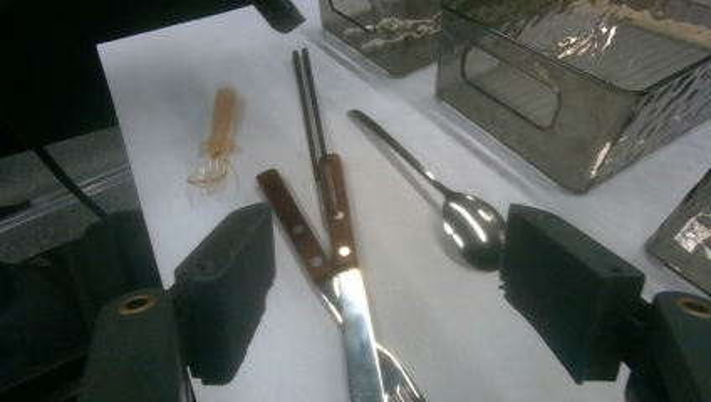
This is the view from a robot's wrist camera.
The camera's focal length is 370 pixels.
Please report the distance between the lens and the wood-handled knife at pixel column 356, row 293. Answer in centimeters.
19.5 centimeters
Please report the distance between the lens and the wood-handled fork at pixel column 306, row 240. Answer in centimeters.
21.6 centimeters
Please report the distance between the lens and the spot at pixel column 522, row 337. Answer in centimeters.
18.0 centimeters
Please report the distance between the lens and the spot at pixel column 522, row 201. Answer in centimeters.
23.7 centimeters
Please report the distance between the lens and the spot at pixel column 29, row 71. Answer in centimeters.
108.3 centimeters
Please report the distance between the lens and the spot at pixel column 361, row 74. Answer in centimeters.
35.5 centimeters
